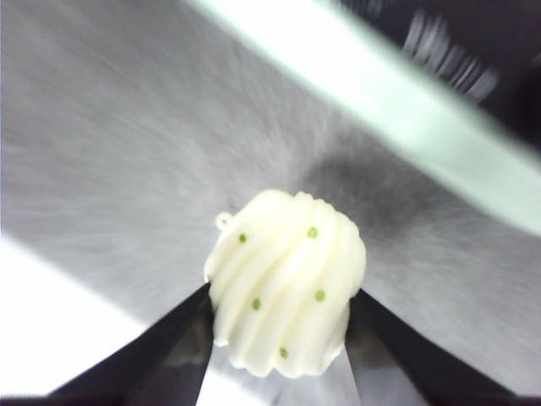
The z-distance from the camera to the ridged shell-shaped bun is 4in.
